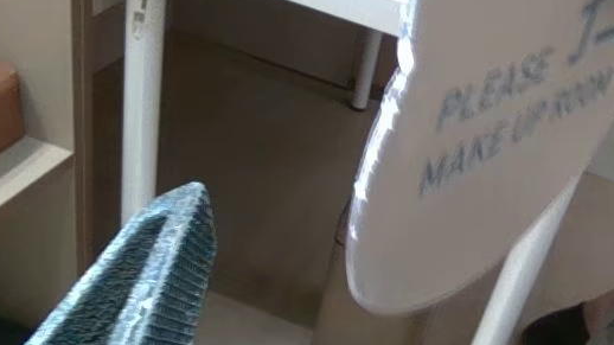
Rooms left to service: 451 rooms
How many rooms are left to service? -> 451 rooms
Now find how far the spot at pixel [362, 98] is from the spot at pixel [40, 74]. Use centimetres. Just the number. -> 123
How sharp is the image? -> Somewhat blurry and grainy
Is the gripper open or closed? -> It's unclear, because only one finger can be clearly seen.
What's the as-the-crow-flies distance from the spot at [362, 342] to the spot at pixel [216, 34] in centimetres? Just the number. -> 123
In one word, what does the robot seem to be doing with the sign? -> Handling
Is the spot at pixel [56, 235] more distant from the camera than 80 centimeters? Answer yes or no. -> Yes
